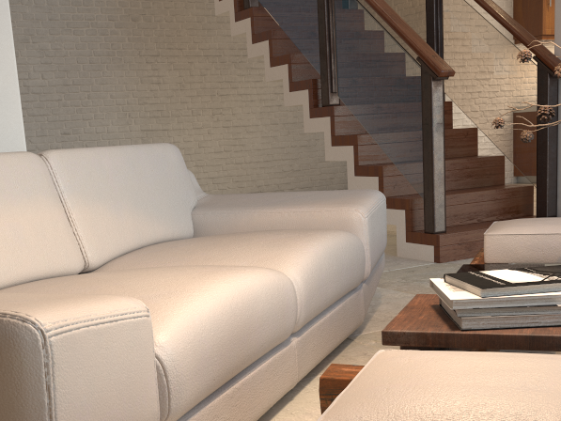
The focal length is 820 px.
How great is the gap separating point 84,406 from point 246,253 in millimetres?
1179

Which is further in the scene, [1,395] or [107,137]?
[107,137]

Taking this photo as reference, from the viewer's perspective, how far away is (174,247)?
105 inches

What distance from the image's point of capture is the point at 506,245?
267 cm

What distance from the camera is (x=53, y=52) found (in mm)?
8939

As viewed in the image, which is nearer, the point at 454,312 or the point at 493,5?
the point at 454,312

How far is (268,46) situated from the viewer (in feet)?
19.8

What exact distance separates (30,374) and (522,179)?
964 cm

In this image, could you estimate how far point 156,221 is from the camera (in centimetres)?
295

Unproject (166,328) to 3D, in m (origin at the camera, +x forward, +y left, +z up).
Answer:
(1.61, 0.23, -0.23)

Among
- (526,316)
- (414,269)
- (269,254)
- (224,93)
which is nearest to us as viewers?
(526,316)

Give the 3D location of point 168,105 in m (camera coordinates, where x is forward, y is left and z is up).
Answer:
(9.62, 1.29, 1.19)

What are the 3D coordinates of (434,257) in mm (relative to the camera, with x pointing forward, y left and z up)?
(4634, -871, -266)

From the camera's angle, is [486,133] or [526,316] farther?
[486,133]

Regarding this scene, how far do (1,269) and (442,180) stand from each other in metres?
3.01

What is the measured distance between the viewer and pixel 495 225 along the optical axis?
2885 millimetres

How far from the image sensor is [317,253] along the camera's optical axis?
2476mm

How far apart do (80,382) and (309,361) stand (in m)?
1.23

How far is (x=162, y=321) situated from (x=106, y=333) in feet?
0.89

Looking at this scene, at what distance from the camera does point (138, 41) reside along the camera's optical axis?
941 centimetres

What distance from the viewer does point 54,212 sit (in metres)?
2.43

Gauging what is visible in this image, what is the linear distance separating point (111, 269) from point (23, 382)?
4.39ft

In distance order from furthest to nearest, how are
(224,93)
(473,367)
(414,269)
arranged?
1. (224,93)
2. (414,269)
3. (473,367)
